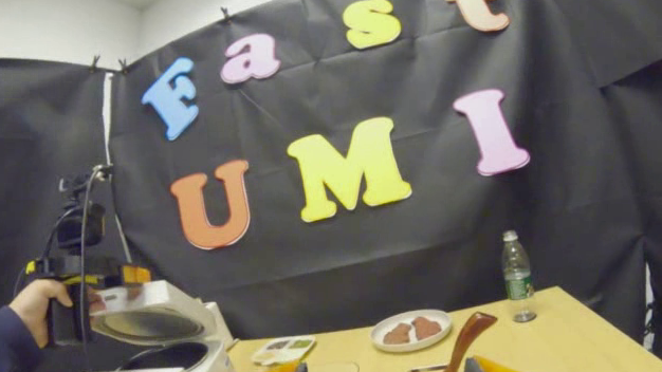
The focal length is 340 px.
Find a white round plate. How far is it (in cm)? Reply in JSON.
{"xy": [435, 316], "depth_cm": 83.9}
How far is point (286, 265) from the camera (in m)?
1.035
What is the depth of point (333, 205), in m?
1.033
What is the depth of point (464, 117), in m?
0.973
